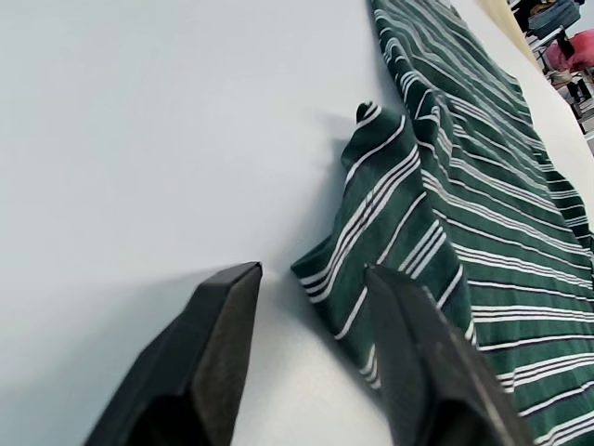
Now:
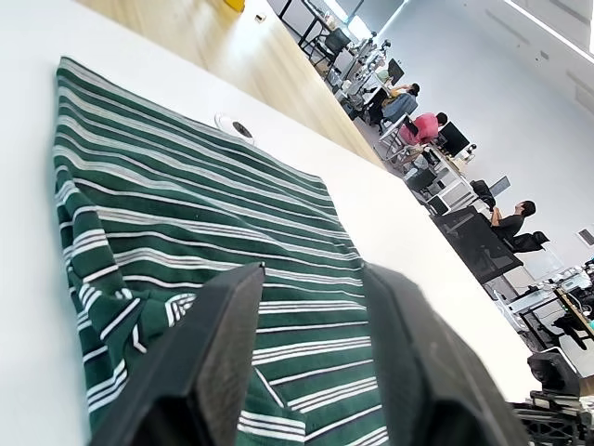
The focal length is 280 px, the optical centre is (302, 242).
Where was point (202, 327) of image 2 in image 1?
on the gripper
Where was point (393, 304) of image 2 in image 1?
on the gripper
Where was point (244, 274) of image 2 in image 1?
on the gripper
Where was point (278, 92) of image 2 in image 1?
out of view
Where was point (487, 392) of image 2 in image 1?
on the gripper
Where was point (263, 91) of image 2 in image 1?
out of view
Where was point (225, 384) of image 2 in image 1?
on the gripper
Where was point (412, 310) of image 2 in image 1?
on the gripper
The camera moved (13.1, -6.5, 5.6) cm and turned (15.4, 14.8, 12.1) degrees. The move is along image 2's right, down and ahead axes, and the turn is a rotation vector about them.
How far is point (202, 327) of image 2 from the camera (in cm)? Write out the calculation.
Same point in image 1: it moves with the camera, so can't triangulate
Depth ≈ 6.3 cm
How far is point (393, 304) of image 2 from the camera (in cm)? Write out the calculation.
Same point in image 1: it moves with the camera, so can't triangulate
Depth ≈ 7.0 cm
